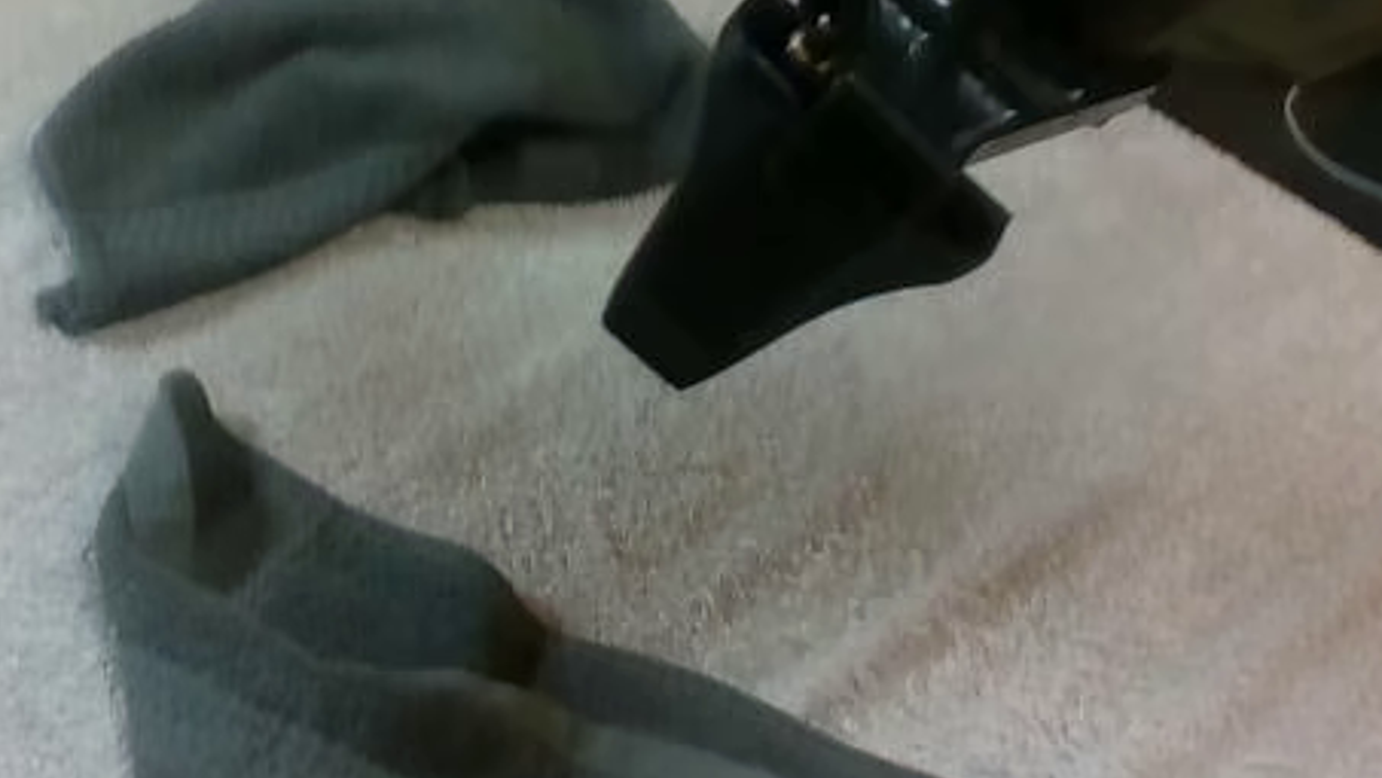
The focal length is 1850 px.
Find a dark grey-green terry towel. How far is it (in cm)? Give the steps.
Pixel: (428, 62)
Edges: (37, 166), (670, 7)
Size in pixels = sqrt((670 - 37)^2 + (166 - 7)^2) = 653 px
True size: about 20.5 cm
Distance from the camera = focal length * true size / size in pixels = 1850 * 20.5 / 653 = 58.1 cm
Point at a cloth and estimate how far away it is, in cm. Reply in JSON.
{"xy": [1099, 529], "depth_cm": 51.4}
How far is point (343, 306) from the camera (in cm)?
52.2
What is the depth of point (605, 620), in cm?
46.0
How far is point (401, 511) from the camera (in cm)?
47.3
